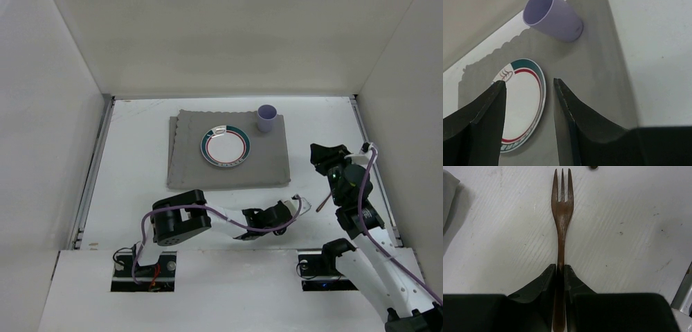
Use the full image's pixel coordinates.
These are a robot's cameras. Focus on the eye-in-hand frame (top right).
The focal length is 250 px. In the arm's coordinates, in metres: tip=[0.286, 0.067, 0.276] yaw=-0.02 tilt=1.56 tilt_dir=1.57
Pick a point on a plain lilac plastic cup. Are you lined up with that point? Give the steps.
Plain lilac plastic cup: pixel (552, 14)
Where the gripper would land if lowered vertically: (681, 164)
Gap right in the image ≈ -0.091 m
Gap up in the image ≈ 0.237 m
Image right, in the arm's axes = (cos(yaw), sin(yaw)) = (cos(-0.02), sin(-0.02)) = (1.000, -0.020)
Image up, in the arm's axes = (-sin(yaw), cos(yaw)) = (0.020, 1.000)
Move = gap right · image right + gap up · image up = -0.091 · (1.000, -0.020) + 0.237 · (0.020, 1.000) = (-0.086, 0.239) m
Goal = tip + move = (0.286, 0.067) + (-0.086, 0.239) = (0.200, 0.306) m
Distance to move = √((-0.086)² + 0.239²) = 0.254 m
Lined up (within 0.02 m)? 0.254 ≥ 0.02, so no
